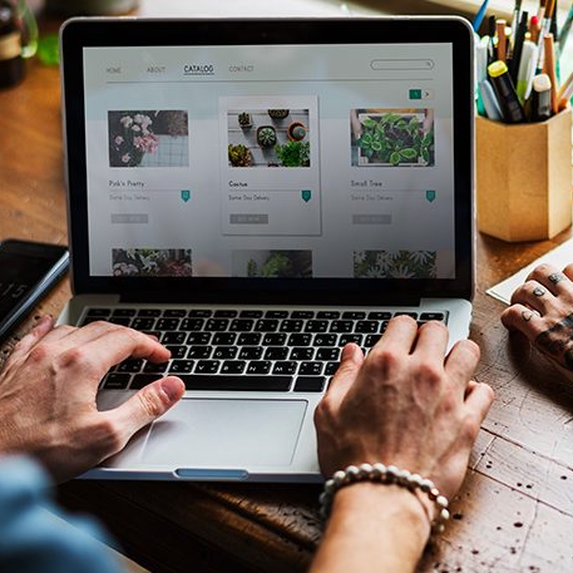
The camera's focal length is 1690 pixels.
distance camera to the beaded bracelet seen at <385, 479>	1.11 m.
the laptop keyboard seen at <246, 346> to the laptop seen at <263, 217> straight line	0.11 m.
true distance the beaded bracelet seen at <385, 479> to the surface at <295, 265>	0.26 m.
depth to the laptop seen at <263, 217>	1.32 m.
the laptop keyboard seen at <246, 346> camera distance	1.27 m.
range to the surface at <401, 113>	1.29 m.
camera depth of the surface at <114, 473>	1.17 m.
